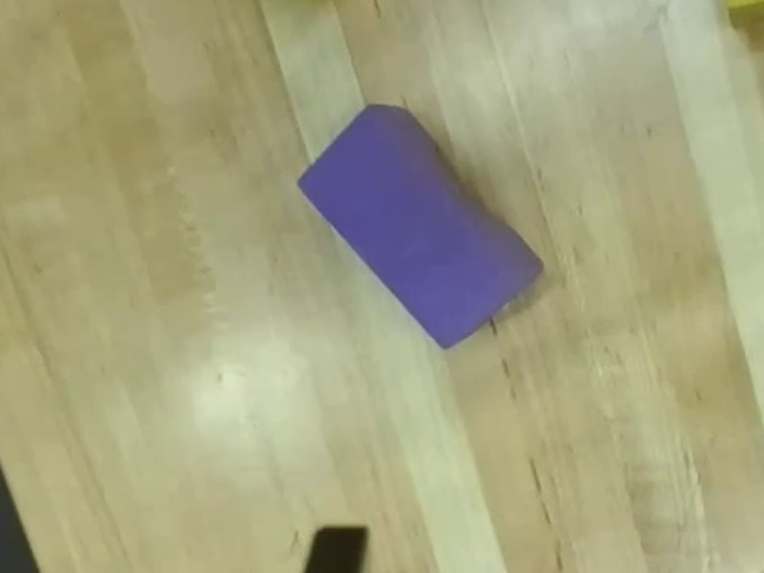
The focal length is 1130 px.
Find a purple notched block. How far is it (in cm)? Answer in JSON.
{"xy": [450, 259], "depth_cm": 36.8}
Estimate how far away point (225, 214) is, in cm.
42.8
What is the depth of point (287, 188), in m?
0.419
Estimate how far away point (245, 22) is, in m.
0.407
